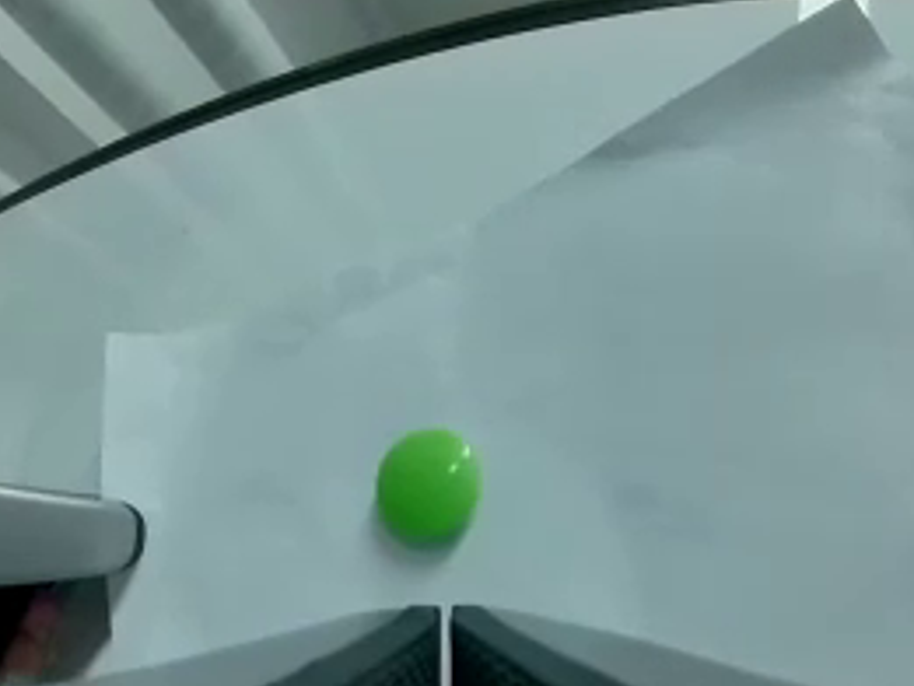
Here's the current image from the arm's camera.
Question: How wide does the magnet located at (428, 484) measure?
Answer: 2.8 cm

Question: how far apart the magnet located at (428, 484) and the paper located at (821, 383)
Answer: 10.4 cm

